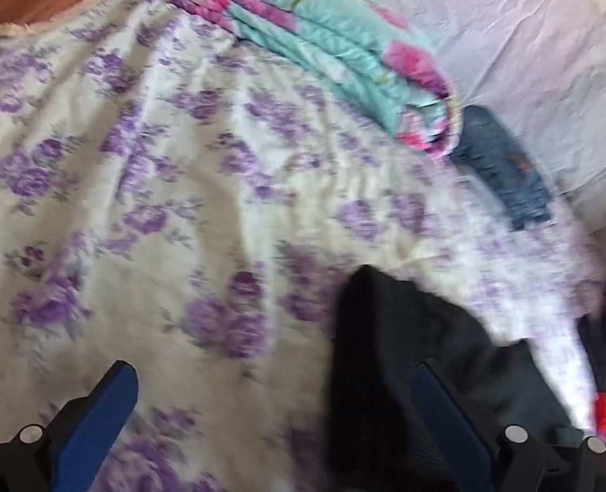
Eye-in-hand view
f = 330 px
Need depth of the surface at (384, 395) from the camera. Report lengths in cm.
13.1 centimetres from the camera.
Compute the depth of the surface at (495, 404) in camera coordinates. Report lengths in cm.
Somewhere near 21.3 centimetres.
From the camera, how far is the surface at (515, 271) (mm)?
490 millimetres or so.
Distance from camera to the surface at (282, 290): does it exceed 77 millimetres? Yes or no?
Yes
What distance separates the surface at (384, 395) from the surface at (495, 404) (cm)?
approx 15.8 centimetres
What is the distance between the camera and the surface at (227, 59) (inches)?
Maybe 11.6 inches.
